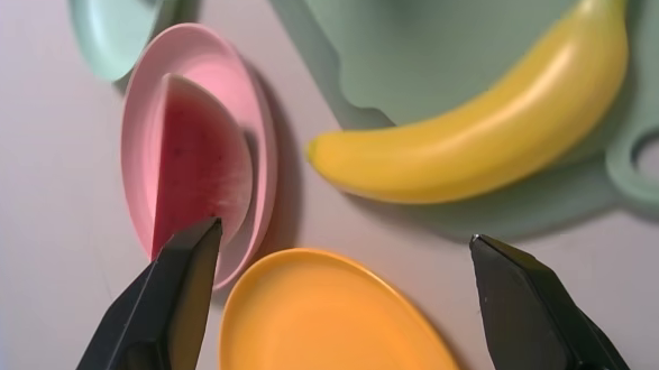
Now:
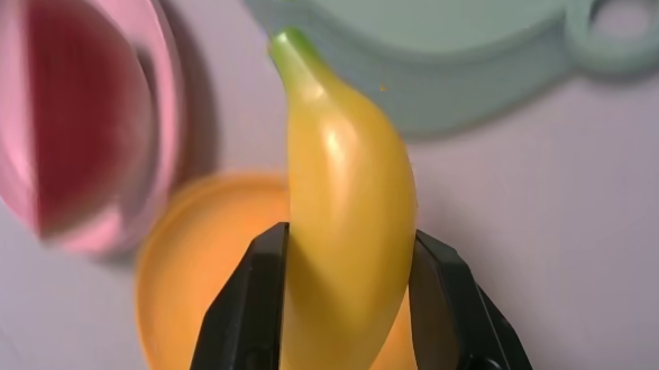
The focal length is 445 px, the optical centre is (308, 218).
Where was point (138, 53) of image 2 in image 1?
[246, 135]
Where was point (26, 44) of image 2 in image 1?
[162, 132]
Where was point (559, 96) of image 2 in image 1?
[601, 224]
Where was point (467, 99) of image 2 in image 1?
[514, 213]
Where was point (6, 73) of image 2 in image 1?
[151, 137]
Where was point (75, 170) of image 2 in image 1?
[185, 229]
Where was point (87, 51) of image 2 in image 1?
[205, 136]
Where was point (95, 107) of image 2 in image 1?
[206, 180]
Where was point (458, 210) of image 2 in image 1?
hidden
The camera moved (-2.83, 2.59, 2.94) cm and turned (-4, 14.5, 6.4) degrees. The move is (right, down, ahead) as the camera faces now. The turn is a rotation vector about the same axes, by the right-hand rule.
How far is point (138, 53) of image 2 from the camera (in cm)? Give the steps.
In image 1: (246, 135)
Lens distortion: small
Corrected for the turn = (246, 135) rotated by (4, -14.5, -6.4) degrees = (111, 110)
Shift in y = 110 − 53 = 57 px
Pixels from centre = 110 − 218 = -108 px
Depth = (focal length × move down − pixels from centre × move ahead) / shift = (445 × 2.59 − (-108) × 2.94) / 57 = (1152.55 − (-317.52)) / 57 = 1470.07 / 57 = 25.8 cm
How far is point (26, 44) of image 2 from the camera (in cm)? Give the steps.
In image 1: (162, 132)
Lens distortion: small
Corrected for the turn = (162, 132) rotated by (4, -14.5, -6.4) degrees = (7, 112)
Shift in y = 112 − 44 = 68 px
Pixels from centre = 112 − 218 = -106 px
Depth = (focal length × move down − pixels from centre × move ahead) / shift = (445 × 2.59 − (-106) × 2.94) / 68 = (1152.55 − (-311.64)) / 68 = 1464.19 / 68 = 21.5 cm
